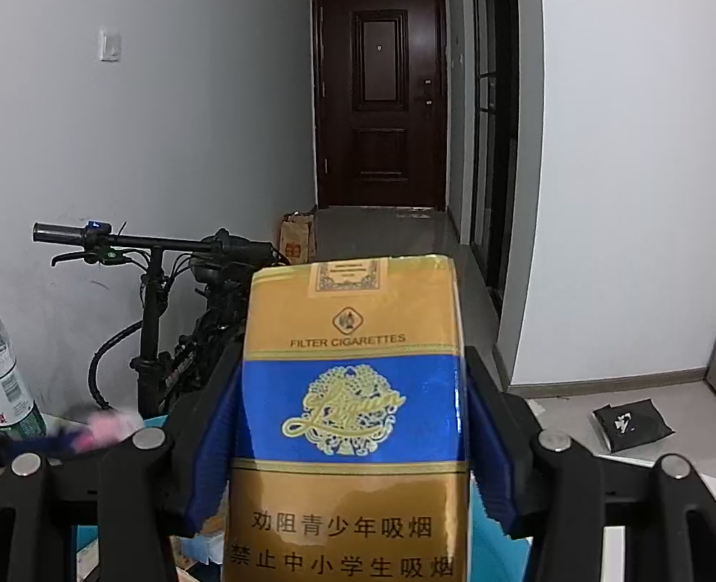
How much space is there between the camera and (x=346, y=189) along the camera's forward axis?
4.051 meters

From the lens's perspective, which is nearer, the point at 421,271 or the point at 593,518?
the point at 593,518

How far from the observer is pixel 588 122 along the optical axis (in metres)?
1.144

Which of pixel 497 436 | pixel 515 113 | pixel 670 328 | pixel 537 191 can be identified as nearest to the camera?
pixel 497 436

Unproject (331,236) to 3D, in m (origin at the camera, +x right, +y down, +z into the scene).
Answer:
(-0.206, -0.416, 3.358)

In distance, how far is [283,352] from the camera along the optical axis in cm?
10.2

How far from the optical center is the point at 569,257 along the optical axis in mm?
1344

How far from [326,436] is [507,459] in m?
0.038

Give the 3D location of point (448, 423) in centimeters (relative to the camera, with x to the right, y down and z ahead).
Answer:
(1.9, 2.8, 8.8)

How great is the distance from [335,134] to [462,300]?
7.278ft

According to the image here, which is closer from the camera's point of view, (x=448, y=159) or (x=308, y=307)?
(x=308, y=307)

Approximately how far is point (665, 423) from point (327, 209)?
3.407m

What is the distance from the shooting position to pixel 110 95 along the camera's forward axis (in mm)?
1017

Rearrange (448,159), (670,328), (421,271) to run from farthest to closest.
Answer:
1. (448,159)
2. (670,328)
3. (421,271)

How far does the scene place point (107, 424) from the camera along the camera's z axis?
203mm

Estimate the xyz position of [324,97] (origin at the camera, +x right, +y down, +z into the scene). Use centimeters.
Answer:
(-29.7, -174.3, 369.2)

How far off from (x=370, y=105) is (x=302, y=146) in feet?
2.566

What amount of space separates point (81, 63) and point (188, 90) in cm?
65.2

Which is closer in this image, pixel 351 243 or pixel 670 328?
pixel 670 328

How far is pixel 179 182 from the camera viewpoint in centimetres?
151.5

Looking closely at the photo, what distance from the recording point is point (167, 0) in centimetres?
118.7

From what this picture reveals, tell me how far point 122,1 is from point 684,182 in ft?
6.306

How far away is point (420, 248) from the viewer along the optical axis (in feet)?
10.135
